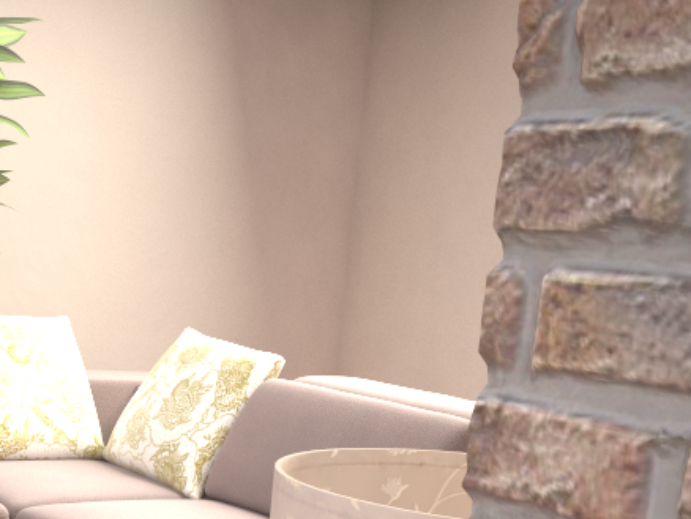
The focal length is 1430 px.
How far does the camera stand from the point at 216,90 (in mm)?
5467

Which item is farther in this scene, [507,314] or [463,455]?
[463,455]

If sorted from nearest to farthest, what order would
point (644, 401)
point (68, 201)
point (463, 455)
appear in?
point (644, 401), point (463, 455), point (68, 201)

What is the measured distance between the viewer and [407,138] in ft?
18.5

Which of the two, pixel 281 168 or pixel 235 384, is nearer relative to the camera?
pixel 235 384

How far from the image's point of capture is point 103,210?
205 inches

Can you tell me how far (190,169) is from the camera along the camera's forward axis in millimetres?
5414

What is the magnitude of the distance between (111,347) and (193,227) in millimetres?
551

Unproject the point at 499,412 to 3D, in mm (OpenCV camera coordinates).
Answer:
(91, 90, 850)

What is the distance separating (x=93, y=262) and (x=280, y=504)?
414 centimetres

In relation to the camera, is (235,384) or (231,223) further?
(231,223)

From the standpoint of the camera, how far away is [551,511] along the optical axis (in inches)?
32.1

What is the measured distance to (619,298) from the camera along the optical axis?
79 centimetres

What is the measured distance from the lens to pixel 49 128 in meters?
5.06

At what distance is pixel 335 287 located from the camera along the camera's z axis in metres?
5.85

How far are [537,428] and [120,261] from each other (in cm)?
452

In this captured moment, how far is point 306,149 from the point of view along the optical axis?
5.73 metres

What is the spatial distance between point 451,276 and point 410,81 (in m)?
0.78

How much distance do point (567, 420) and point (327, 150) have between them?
5.01 metres

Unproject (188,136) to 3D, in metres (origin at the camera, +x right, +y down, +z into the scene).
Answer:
(-0.58, -0.43, 5.40)

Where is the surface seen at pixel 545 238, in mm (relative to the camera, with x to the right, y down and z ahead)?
(113, -10, 841)

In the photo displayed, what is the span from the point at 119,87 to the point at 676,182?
459 cm

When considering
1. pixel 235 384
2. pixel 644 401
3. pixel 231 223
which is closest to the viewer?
pixel 644 401
